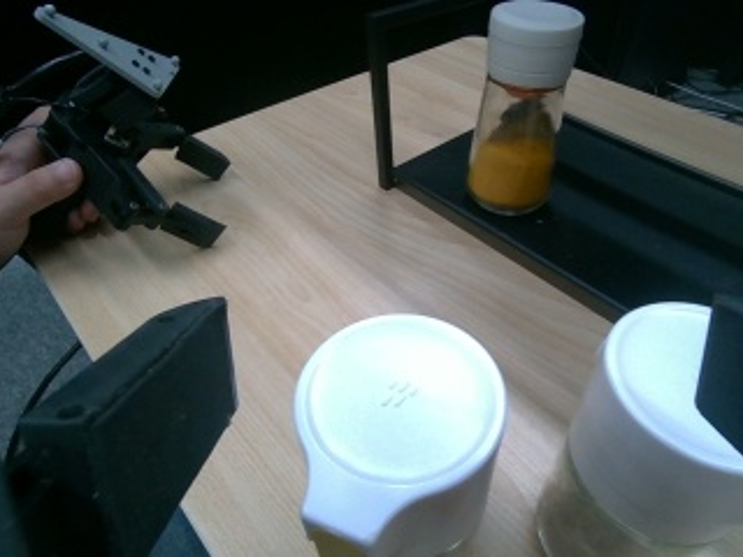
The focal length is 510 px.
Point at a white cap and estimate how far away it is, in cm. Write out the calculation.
Location: (537, 29)
Edges: (489, 37), (577, 50)
Apparent size = √((577 - 489)² + (50 - 37)²) = 89 px
True size ≈ 5.3 cm
Distance from the camera = focal length × true size / apparent size = 510 × 5.3 / 89 = 30.4 cm
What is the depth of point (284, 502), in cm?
24.6
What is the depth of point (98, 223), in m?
0.402
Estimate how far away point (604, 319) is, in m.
0.330
